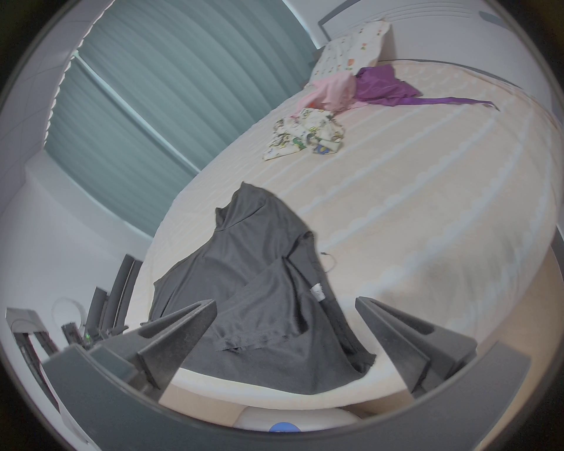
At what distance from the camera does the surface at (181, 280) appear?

Somewhere near 35.1 centimeters.

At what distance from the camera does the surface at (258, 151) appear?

Somewhere near 57.0 centimeters.

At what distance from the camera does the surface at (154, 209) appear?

Somewhere near 175.3 centimeters.

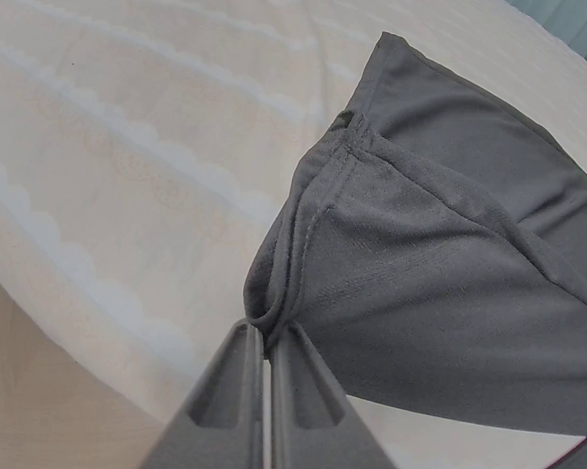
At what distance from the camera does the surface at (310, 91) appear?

Somewhere near 18.1 centimeters.

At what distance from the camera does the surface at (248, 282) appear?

Somewhere near 11.8 centimeters.

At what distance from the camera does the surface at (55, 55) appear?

Somewhere near 14.3 centimeters.

